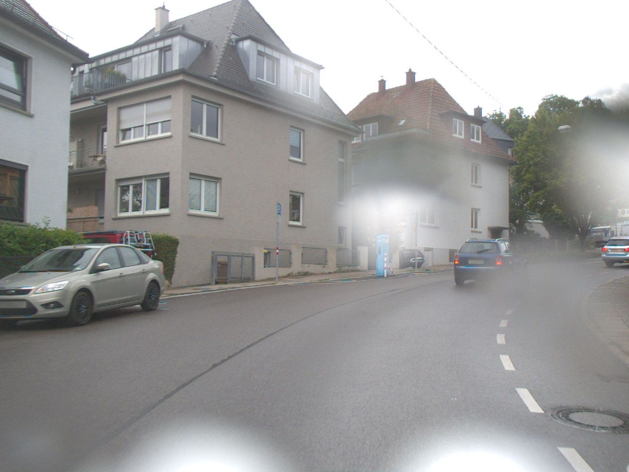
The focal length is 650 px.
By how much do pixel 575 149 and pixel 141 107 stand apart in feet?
100

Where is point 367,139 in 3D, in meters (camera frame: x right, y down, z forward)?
(3.59, -6.24, 43.86)

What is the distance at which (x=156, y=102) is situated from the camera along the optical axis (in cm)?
2728

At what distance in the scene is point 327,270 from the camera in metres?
31.8

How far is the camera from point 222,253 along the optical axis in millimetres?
27399

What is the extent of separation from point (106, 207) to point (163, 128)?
6.54 meters

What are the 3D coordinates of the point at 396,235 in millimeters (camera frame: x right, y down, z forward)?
(4609, -6, 36372)

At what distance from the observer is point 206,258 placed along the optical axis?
26667 mm

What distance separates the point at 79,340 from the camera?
10272 millimetres

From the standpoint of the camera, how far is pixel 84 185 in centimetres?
3257

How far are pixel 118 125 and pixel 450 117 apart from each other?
2357 cm

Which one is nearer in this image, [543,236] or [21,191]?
[21,191]

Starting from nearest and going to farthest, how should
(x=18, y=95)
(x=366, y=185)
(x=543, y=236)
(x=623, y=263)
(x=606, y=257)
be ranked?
(x=18, y=95) < (x=606, y=257) < (x=623, y=263) < (x=366, y=185) < (x=543, y=236)

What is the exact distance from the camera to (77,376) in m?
7.41

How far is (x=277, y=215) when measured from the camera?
30353mm

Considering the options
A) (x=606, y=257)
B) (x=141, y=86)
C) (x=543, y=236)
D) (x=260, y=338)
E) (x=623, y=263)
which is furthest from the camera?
(x=543, y=236)

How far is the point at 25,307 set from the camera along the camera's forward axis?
37.7ft

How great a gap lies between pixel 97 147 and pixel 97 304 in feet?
69.2

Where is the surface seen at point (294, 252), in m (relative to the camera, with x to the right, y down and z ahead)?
(-0.93, 0.70, 29.84)

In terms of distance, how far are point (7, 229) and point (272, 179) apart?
14761 mm

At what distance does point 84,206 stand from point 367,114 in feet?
78.2

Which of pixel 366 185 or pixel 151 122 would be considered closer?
pixel 151 122

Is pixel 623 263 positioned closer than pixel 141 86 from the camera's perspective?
No
